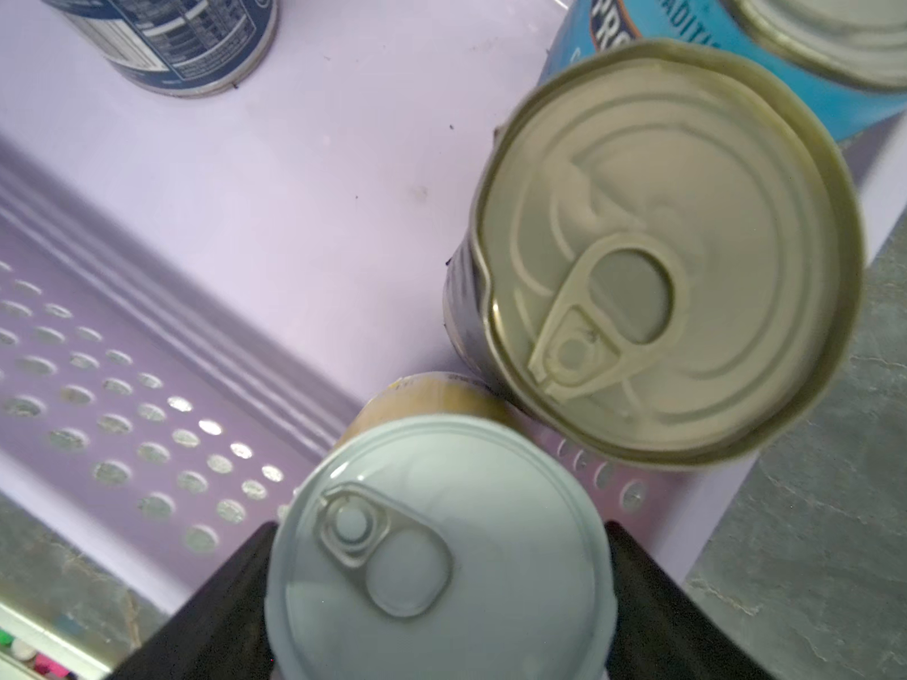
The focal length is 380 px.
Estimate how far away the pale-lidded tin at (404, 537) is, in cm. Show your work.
True span ≈ 6.6 cm
Opposite edges: (275, 537), (607, 537)
Span in pixels = 607 - 275 = 332 px
Distance = focal length · true span / span in pixels = 380 · 6.6 / 332 = 7.6 cm
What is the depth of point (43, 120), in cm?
16.5
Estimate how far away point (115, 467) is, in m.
0.098
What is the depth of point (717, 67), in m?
0.068
